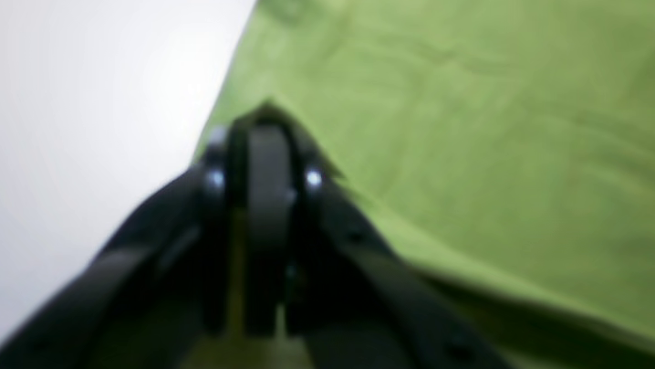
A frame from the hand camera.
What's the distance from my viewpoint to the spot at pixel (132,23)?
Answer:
179 millimetres
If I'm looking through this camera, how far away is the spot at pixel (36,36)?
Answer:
168 millimetres
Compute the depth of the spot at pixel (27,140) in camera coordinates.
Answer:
157 millimetres
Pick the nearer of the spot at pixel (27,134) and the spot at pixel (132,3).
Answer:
The spot at pixel (27,134)
